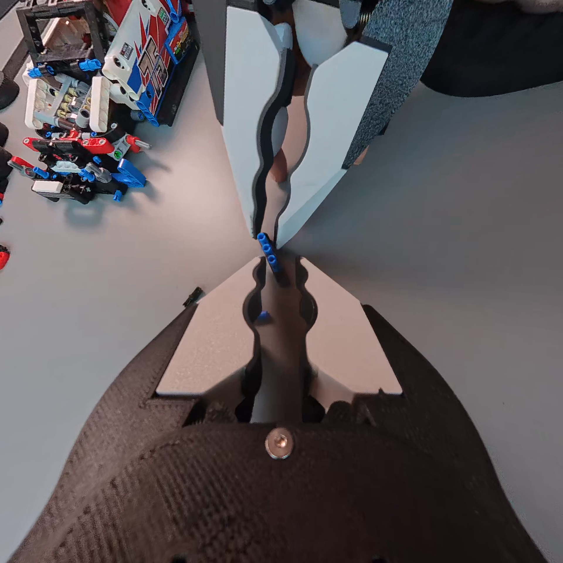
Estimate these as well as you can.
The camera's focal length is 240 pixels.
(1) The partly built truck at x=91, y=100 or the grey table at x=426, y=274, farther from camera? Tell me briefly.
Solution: the partly built truck
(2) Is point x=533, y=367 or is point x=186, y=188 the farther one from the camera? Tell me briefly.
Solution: Farther: point x=186, y=188
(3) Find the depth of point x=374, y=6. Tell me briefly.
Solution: It's 85 mm away.
